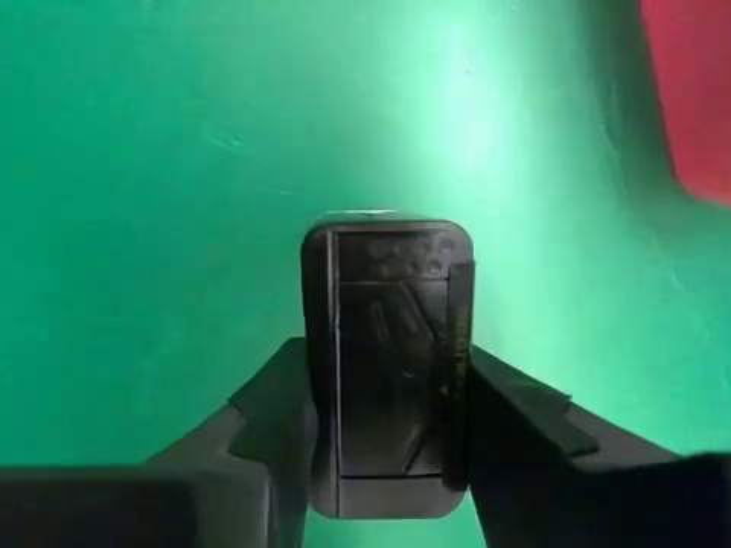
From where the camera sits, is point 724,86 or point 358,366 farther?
point 724,86

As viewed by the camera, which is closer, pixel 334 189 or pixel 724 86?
pixel 724 86

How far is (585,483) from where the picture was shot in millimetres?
57

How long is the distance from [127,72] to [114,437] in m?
0.157

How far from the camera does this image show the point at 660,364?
21.6 cm

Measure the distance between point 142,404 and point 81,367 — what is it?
0.101 feet

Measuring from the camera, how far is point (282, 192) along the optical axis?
7.75 inches

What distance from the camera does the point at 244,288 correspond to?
204 mm

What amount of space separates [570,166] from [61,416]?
0.242m

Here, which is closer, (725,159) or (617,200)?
(725,159)

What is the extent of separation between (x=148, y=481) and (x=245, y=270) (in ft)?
0.569

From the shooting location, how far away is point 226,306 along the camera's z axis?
20.5 centimetres

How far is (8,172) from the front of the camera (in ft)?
0.627

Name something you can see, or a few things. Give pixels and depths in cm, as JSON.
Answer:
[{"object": "dark grey box", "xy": [383, 366], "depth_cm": 8.9}]

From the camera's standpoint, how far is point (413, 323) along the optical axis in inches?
3.48

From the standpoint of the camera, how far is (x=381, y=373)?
0.089m

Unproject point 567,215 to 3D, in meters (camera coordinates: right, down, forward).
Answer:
(0.080, -0.023, 0.203)

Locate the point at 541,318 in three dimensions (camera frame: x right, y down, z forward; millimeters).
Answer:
(73, 19, 211)
